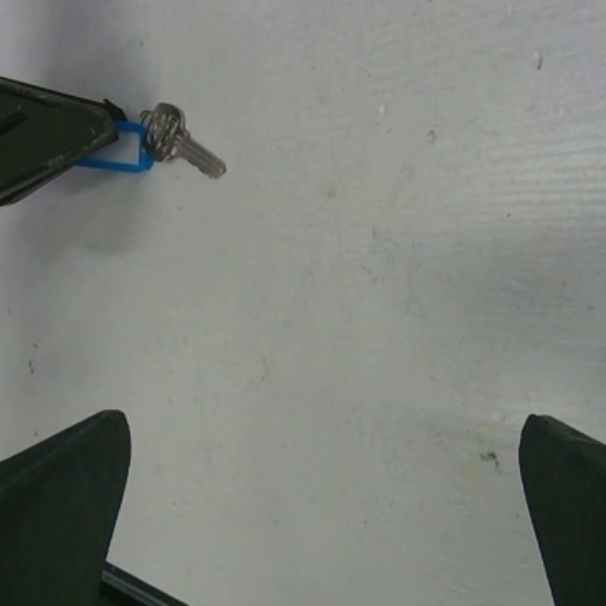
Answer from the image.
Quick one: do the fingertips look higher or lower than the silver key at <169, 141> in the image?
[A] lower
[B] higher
A
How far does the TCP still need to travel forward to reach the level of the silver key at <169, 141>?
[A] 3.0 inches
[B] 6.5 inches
B
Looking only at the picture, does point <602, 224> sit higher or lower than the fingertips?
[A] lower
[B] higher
B
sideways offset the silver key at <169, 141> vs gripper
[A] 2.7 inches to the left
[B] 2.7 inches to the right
A
